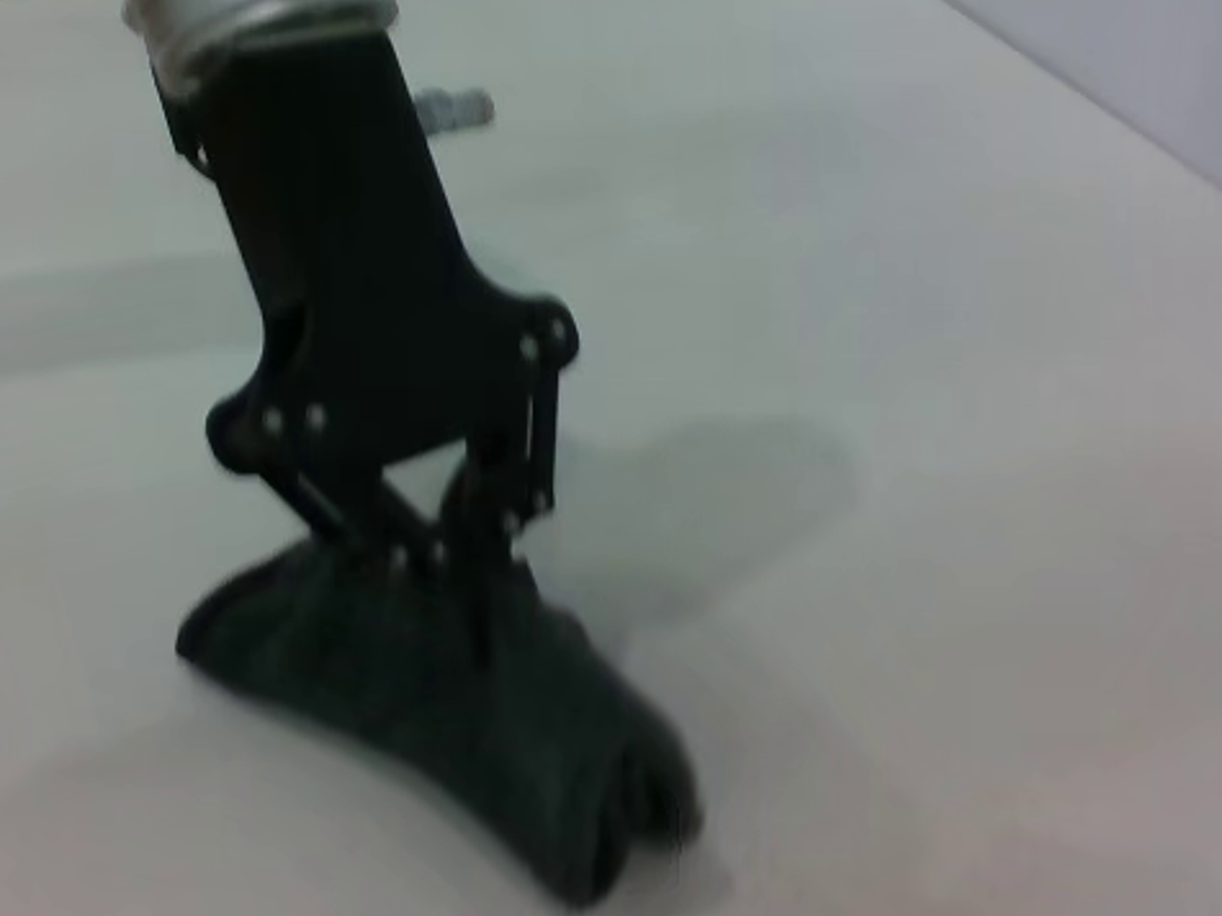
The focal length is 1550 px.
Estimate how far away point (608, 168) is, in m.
0.61
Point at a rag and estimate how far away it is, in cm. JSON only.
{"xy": [456, 708], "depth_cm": 36.2}
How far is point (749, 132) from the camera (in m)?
0.63
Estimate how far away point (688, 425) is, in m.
0.48
